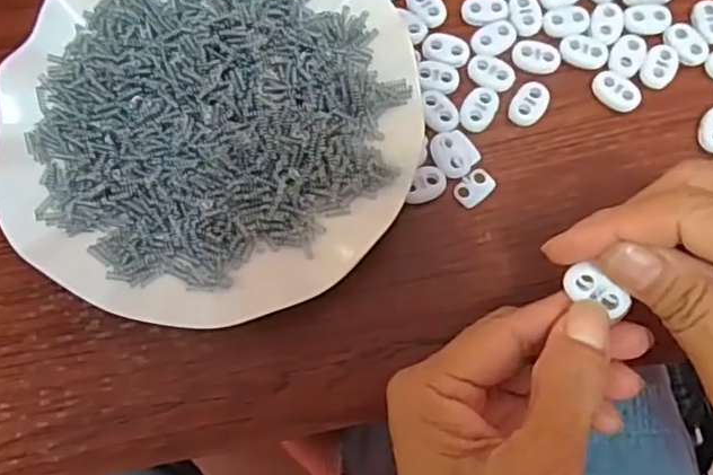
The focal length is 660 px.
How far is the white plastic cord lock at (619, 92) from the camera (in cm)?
31.1
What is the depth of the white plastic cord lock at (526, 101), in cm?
31.1
